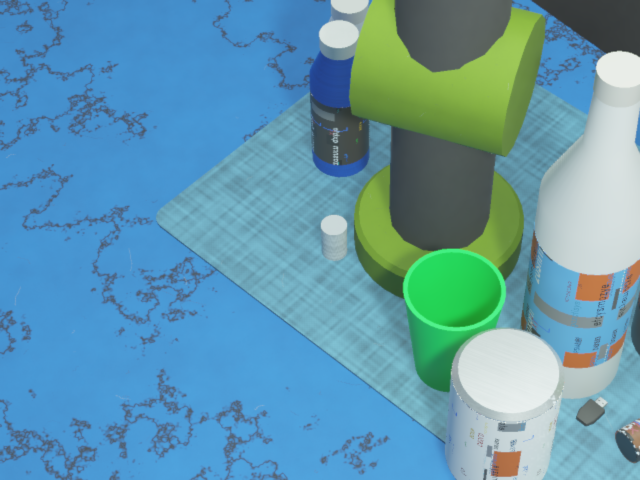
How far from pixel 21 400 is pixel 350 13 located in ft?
1.28

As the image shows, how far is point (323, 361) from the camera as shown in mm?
1138

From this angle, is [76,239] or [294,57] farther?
[294,57]

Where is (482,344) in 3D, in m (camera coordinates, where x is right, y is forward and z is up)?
(0.108, 1.008, -0.069)

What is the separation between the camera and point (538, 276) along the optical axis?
1.03 meters

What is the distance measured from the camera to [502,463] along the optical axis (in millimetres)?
1017

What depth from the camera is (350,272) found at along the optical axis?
3.893 feet

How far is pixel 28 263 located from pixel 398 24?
1.250 ft

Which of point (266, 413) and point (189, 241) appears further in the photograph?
point (189, 241)

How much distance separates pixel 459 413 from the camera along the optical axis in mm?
1002

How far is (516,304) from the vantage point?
116.4cm

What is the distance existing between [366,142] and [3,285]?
0.31 m

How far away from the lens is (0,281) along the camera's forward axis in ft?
3.91

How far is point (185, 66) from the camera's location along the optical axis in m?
1.33

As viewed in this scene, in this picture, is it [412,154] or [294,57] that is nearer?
[412,154]

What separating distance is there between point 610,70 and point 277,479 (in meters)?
0.38

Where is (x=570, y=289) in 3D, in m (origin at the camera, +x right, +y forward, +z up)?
(0.167, 1.011, -0.033)
